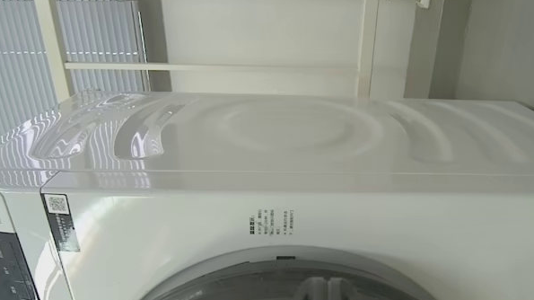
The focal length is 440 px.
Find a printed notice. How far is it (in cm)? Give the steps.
Position in the image: (272, 221)
Opposite edges: (248, 222), (294, 222)
Apparent size = 294 - 248 = 46 px
Actual size ~ 4.7 cm
Depth = focal length * actual size / apparent size = 440 * 4.7 / 46 = 45.0 cm
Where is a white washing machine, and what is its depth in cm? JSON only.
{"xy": [144, 216], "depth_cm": 43.6}
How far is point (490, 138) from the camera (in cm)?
58.0
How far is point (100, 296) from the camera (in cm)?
48.1
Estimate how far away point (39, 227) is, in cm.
43.9
